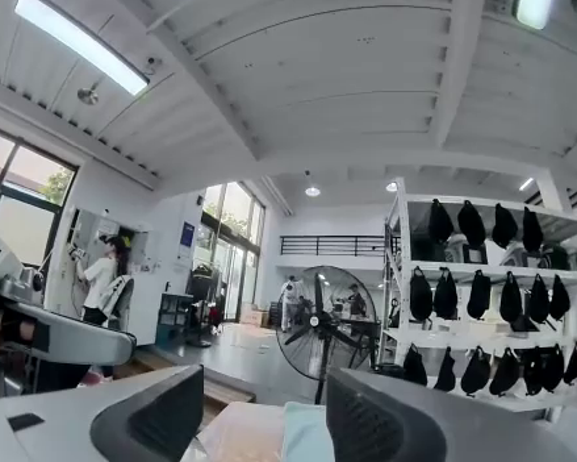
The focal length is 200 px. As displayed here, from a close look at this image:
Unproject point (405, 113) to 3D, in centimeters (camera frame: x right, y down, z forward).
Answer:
(112.6, -114.5, 172.4)

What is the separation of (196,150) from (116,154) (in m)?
1.230

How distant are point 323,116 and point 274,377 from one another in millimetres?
2835

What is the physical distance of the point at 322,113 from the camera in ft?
6.189

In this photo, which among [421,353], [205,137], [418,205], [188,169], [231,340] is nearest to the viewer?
[421,353]

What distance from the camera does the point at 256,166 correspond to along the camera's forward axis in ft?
7.854

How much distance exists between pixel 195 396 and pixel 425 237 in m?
1.534

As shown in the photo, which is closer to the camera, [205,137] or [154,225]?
[205,137]

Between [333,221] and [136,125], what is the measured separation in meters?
5.716

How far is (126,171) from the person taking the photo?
2379 millimetres

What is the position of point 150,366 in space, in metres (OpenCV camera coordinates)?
(-1.567, 1.510, 1.590)

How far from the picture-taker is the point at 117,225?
1985 millimetres

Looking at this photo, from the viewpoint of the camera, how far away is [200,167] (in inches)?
107.60

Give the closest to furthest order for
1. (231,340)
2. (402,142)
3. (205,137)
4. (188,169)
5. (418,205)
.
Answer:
(418,205), (402,142), (205,137), (188,169), (231,340)

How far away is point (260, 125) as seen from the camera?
2076 mm

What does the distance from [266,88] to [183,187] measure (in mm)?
1893

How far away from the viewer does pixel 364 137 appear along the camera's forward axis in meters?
2.057

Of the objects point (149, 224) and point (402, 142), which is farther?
point (149, 224)

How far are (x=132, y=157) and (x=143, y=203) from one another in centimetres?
75.3

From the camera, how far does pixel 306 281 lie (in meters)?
1.445

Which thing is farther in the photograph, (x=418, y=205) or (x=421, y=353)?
(x=418, y=205)

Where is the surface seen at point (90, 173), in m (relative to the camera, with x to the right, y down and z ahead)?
(-2.536, -0.905, 1.870)

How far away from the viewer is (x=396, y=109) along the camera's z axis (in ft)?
5.607
